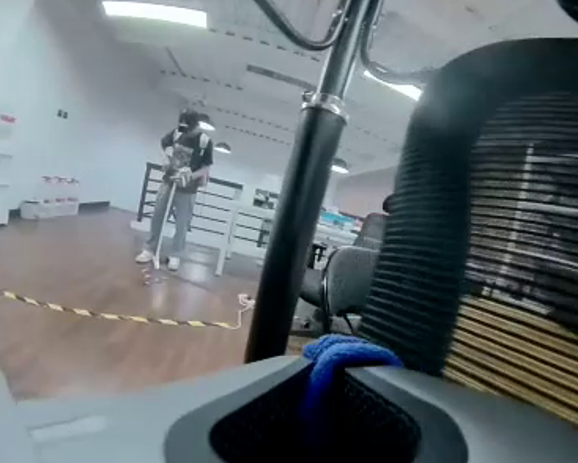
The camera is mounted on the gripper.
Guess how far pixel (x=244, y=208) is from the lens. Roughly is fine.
approx. 254 centimeters
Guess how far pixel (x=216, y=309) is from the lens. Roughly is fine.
approx. 177 centimeters
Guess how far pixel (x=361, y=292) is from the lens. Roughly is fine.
approx. 72 centimeters
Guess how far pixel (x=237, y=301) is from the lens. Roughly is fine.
approx. 199 centimeters
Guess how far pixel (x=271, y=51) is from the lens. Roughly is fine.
approx. 308 centimeters
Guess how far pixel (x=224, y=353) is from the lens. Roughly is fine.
approx. 127 centimeters
